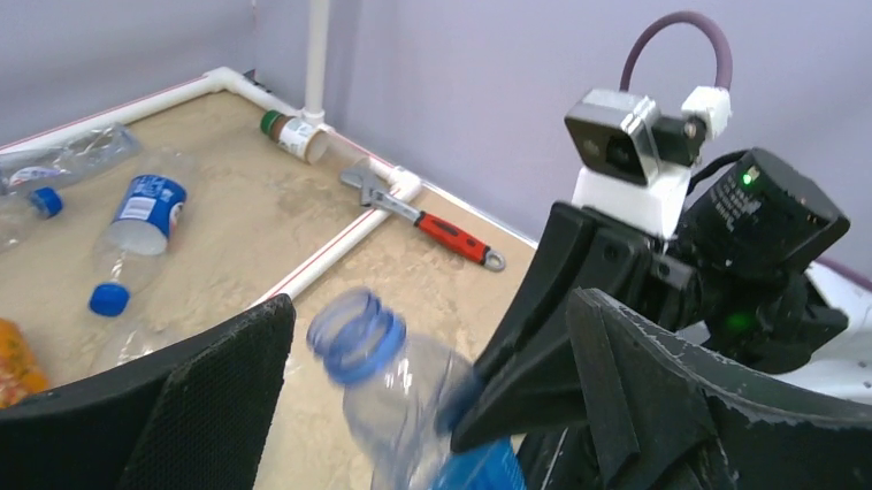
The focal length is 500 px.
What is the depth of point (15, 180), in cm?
54.8
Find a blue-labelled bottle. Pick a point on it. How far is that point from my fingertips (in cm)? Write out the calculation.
Where the fingertips would meet: pixel (439, 298), depth ≈ 14.8 cm
Blue-labelled bottle: pixel (405, 377), depth ≈ 19.1 cm
Ahead = object depth - fingertip depth = 19.1 - 14.8 = 4.3 cm
Right of the fingertips ≈ -1.5 cm
Down from the fingertips ≈ 3.8 cm
Distance = sqrt(ahead^2 + right^2 + down^2) = sqrt(4.3^2 + (-1.5)^2 + 3.8^2) = 5.9 cm
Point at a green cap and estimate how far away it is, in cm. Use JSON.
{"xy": [273, 115], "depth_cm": 74.0}
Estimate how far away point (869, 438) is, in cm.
4.7
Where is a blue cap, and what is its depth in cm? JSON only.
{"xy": [111, 295], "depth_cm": 47.1}
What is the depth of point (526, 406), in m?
0.23
